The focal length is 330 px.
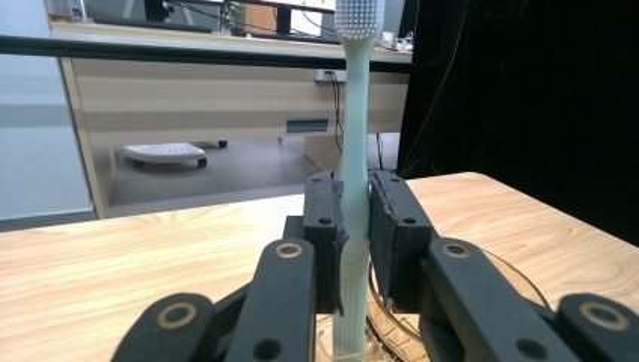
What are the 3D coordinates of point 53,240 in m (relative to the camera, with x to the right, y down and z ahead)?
(-0.243, 0.054, 0.296)

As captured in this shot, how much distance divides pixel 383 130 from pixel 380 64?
0.516 m

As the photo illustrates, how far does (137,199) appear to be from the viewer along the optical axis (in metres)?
1.490

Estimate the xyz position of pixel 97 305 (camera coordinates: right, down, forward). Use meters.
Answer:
(-0.162, 0.090, 0.236)

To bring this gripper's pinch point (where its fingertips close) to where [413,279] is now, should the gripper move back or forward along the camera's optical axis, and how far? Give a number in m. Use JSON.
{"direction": "back", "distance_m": 0.033}

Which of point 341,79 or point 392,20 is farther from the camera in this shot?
point 392,20

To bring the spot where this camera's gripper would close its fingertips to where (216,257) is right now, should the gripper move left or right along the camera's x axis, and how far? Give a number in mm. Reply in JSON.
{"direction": "left", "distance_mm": 104}

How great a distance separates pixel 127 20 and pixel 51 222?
2.874ft

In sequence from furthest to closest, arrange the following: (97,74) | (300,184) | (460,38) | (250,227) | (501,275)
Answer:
(300,184)
(460,38)
(97,74)
(250,227)
(501,275)

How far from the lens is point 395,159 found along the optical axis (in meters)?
1.727

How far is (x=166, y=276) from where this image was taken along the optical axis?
270 mm

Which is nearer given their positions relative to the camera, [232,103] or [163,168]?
[232,103]

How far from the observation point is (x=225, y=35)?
1317 mm

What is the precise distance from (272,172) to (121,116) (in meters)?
0.840

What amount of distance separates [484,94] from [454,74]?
161mm

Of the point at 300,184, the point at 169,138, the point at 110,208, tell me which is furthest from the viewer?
the point at 300,184

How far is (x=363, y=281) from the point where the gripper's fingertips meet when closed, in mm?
28

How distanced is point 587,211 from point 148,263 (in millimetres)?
1252

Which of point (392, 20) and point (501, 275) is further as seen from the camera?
point (392, 20)

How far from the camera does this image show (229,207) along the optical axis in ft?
1.248

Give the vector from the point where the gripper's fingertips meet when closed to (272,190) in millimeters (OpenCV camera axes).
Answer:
(-254, 41, 1562)

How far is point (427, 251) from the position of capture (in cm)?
7.8

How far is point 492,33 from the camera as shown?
4.026 feet

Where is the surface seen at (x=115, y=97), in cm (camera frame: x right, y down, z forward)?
(-73.7, -30.2, 117.0)

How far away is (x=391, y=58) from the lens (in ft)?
4.954

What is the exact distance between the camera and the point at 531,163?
118.7 cm

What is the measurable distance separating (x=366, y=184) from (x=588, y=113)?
1.230 meters
